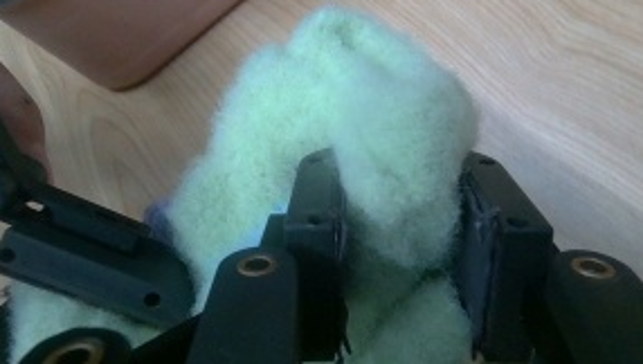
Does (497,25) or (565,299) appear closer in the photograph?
(565,299)

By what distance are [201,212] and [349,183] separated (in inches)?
1.15

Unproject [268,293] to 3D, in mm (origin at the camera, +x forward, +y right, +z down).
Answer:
(63, -7, 14)

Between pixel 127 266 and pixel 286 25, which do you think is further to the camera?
pixel 286 25

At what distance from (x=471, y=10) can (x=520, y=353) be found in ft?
0.570

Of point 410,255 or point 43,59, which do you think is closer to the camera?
point 410,255

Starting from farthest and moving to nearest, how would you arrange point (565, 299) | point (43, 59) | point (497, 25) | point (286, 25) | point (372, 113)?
point (43, 59), point (286, 25), point (497, 25), point (372, 113), point (565, 299)

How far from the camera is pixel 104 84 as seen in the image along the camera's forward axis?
0.872ft

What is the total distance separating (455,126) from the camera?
8.8cm

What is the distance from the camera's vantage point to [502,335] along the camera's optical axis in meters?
0.075

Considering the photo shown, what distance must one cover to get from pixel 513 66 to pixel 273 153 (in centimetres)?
13.9

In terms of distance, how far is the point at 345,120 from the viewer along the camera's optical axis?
0.088 meters

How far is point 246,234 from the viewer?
3.66 inches

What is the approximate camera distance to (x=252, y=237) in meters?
0.093

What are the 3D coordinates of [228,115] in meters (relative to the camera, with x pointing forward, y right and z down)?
(0.094, -0.018, -0.013)

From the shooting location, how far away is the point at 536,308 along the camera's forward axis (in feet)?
0.224

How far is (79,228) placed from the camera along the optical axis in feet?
0.288

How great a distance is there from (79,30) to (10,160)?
16.1cm

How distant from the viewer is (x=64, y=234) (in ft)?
0.281

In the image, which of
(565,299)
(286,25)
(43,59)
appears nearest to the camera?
(565,299)

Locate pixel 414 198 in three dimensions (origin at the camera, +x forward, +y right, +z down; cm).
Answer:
(8.3, 1.6, 0.3)

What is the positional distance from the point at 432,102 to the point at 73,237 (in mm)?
67
